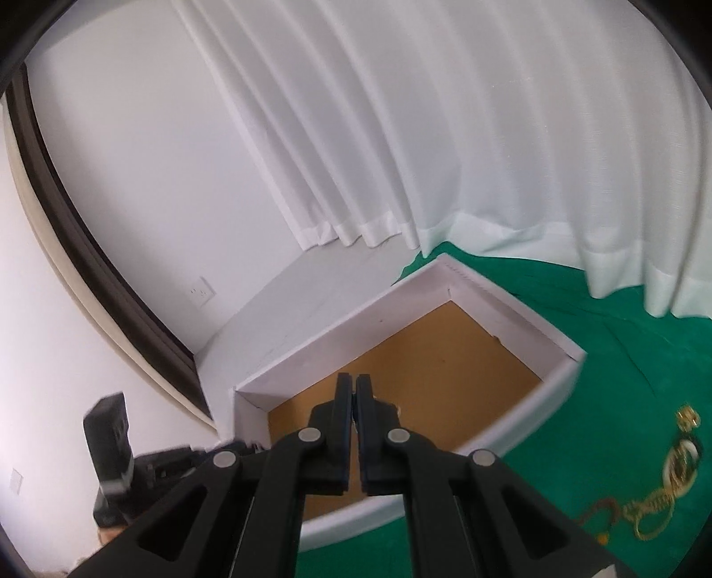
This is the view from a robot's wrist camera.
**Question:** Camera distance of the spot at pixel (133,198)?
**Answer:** approximately 0.652 meters

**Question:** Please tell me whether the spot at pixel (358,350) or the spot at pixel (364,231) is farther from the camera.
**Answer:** the spot at pixel (364,231)

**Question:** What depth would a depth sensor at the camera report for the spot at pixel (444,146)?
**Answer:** approximately 0.471 meters

